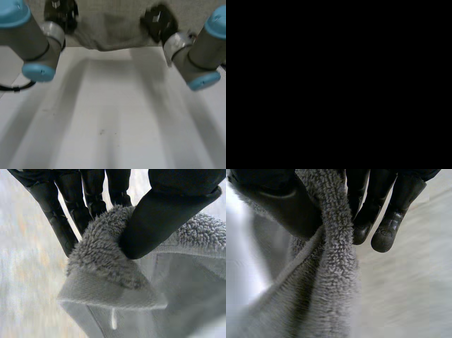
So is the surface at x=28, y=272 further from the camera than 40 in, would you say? No
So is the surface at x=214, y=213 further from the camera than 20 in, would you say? Yes
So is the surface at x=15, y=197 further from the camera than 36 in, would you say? No
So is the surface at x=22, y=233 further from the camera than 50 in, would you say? No
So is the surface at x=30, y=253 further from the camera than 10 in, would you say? Yes
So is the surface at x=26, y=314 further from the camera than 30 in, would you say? No
